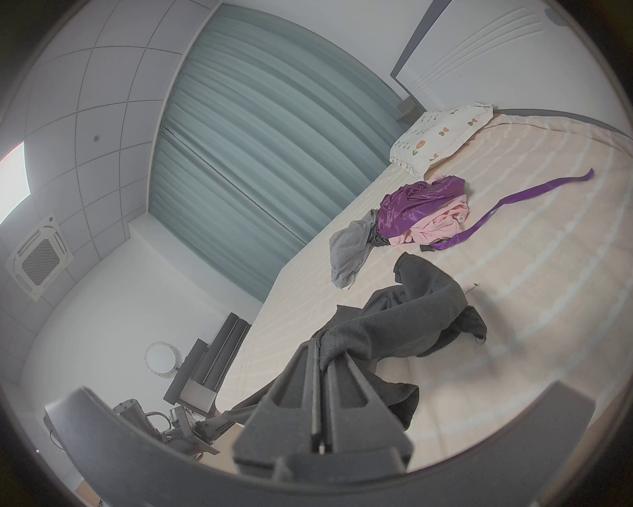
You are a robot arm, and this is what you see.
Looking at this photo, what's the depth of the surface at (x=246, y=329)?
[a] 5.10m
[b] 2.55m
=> [b] 2.55m
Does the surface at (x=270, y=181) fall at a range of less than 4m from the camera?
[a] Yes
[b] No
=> [a] Yes
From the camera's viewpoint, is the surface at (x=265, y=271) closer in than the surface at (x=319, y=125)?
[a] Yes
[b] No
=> [b] No
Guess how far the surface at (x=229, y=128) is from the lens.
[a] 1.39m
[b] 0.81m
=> [a] 1.39m
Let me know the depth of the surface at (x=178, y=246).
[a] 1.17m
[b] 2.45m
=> [b] 2.45m
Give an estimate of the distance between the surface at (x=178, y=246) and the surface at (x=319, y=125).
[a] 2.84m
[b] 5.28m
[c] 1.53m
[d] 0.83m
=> [a] 2.84m
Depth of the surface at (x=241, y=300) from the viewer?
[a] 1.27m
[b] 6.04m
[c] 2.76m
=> [c] 2.76m
